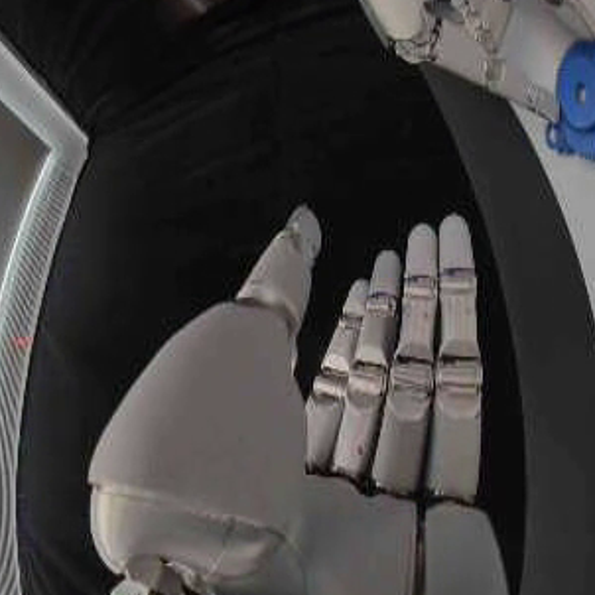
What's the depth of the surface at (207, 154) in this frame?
~89.8 centimeters
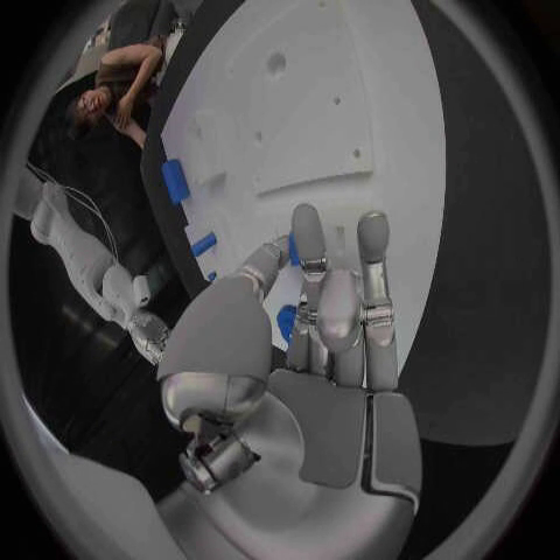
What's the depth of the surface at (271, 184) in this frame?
~13.1 centimeters
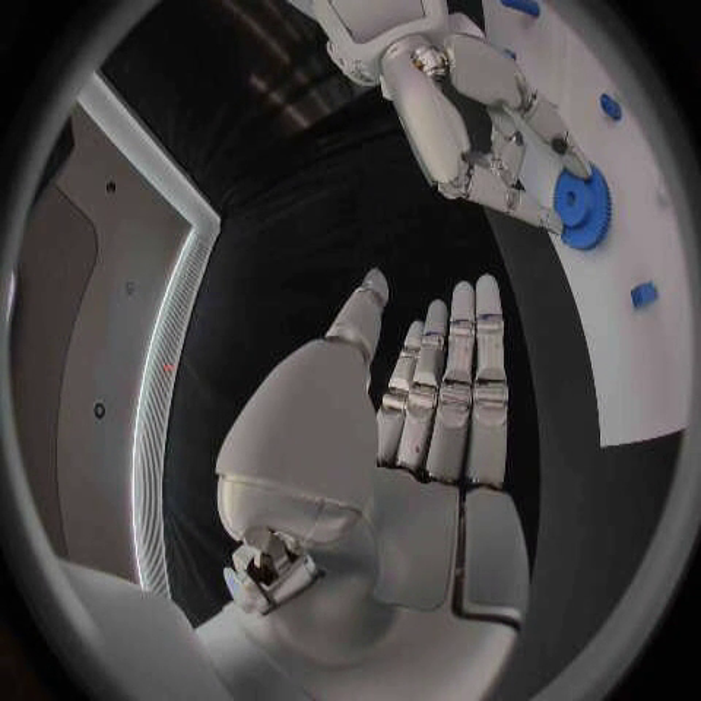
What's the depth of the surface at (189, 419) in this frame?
~75.9 centimeters
